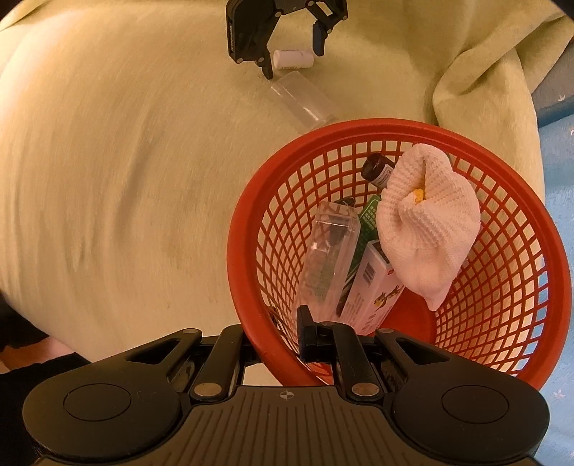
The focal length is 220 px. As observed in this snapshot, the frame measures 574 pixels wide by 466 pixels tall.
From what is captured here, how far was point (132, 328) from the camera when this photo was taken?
10.16 inches

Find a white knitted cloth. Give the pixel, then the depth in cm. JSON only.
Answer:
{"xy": [426, 225], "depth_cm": 11.2}

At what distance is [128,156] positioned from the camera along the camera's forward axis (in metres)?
0.264

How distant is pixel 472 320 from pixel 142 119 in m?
0.490

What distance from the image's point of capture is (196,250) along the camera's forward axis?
0.253 metres

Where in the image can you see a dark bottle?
(377, 168)

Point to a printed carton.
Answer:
(369, 290)

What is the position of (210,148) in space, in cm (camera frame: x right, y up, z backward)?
(-9.2, 12.2, -25.7)

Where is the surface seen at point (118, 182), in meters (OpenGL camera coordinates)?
(-0.245, 0.094, -0.265)

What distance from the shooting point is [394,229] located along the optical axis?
5.12 inches

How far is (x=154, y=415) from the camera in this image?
3.7 cm

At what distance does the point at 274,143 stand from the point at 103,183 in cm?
27.0

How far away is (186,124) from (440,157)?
0.962 feet

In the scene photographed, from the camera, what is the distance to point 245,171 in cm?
25.3

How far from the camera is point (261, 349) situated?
0.080 m

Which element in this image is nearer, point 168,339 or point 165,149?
point 168,339

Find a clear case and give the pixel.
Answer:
(328,258)

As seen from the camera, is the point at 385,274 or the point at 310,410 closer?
the point at 310,410

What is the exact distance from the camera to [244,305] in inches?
3.50

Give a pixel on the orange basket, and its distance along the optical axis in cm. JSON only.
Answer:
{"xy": [250, 222], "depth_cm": 10.7}

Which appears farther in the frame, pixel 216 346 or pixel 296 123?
pixel 296 123

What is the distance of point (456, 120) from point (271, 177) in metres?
0.265
